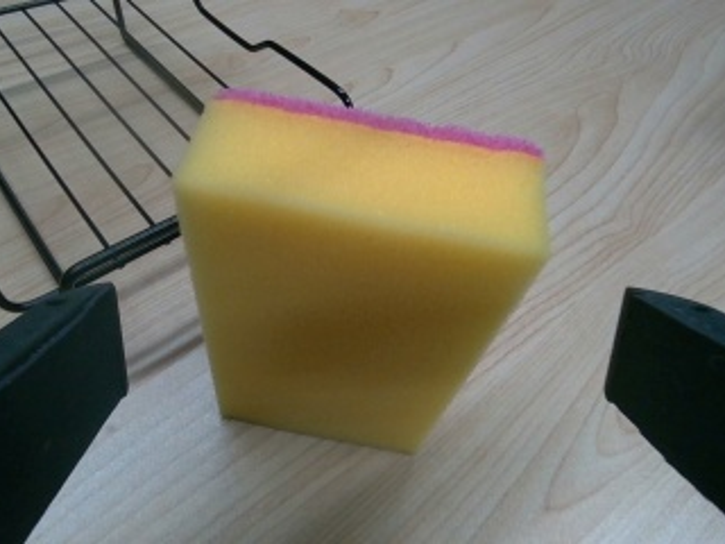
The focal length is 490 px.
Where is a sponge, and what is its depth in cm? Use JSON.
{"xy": [363, 216], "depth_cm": 8.9}
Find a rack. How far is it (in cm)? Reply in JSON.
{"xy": [75, 130], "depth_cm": 25.5}
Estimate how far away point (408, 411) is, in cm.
14.2
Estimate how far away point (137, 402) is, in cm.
17.4
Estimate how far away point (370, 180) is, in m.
0.092
